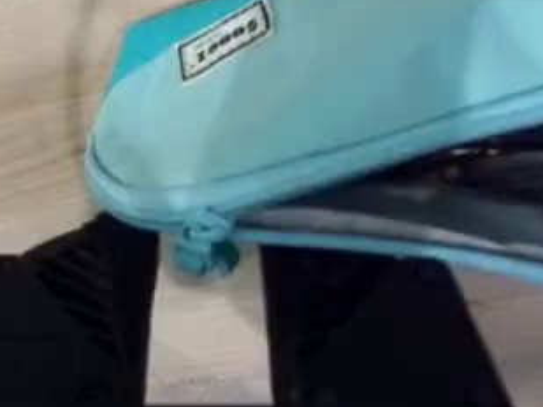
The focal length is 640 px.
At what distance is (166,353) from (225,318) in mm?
33

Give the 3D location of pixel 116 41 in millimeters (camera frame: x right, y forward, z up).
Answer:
(-60, 242, 63)

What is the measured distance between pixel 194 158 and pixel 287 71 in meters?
0.037

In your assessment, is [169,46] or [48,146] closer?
[169,46]

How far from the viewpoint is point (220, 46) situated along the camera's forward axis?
0.196 metres

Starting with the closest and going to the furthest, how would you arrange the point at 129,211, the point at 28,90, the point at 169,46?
the point at 129,211, the point at 169,46, the point at 28,90

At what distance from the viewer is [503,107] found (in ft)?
0.601

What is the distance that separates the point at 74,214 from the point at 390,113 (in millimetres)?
148

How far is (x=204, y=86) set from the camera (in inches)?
7.49

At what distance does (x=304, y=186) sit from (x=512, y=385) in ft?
0.538

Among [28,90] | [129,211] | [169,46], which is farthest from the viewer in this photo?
[28,90]

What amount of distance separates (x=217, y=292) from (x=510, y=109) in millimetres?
144

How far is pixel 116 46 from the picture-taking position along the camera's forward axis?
242mm

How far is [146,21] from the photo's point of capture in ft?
0.706

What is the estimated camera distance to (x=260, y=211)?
0.585 feet

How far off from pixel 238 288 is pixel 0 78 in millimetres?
131

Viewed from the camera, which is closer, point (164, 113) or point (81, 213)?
point (164, 113)

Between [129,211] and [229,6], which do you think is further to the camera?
[229,6]

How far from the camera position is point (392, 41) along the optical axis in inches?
7.38

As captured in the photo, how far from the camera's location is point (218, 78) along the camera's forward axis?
19.1 cm

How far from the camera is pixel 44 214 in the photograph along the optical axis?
268mm

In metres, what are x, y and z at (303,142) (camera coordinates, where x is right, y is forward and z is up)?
(0.008, 0.177, 0.017)

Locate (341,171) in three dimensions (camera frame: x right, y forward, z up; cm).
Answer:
(1.8, 17.5, 0.9)
